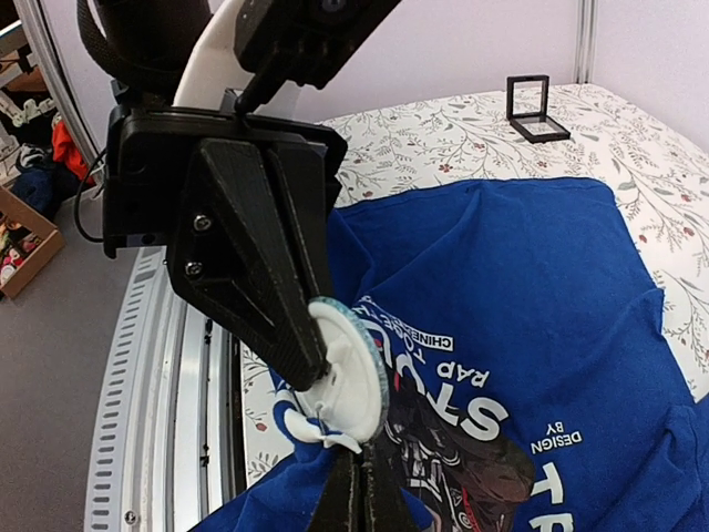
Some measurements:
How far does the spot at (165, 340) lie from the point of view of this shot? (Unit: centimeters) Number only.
31.4
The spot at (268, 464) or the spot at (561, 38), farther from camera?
spot at (561, 38)
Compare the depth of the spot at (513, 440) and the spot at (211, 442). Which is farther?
spot at (211, 442)
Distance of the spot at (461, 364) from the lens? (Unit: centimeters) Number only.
25.6
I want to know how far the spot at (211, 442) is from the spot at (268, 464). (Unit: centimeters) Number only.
4.9
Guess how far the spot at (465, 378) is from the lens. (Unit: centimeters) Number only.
24.7
